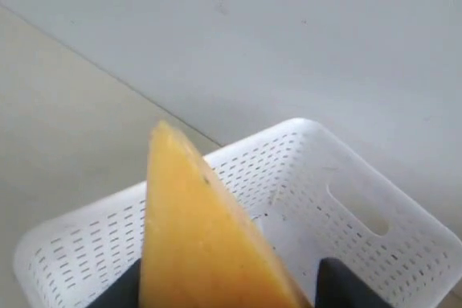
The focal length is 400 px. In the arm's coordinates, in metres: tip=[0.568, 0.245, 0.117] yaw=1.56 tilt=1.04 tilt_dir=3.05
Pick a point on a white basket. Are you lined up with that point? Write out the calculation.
White basket: at (279, 170)
Spot straight below the gripper: (240, 288)
Error right in the picture ~ 0.054 m
Error up in the picture ~ 0.153 m
Picture right, in the arm's axes = (cos(yaw), sin(yaw)) = (cos(1.56), sin(1.56)) = (0.011, 1.000)
Picture up, in the arm's axes = (-sin(yaw), cos(yaw)) = (-1.000, 0.011)
Move = error right * picture right + error up * picture up = 0.054 * (0.011, 1.000) + 0.153 * (-1.000, 0.011) = (-0.152, 0.056) m
Goal = tip + move = (0.568, 0.245) + (-0.152, 0.056) = (0.416, 0.301) m
Length of the move = sqrt((-0.152)**2 + 0.056**2) = 0.162 m
Lined up (within 0.02 m)? 0.162 >= 0.02, so no
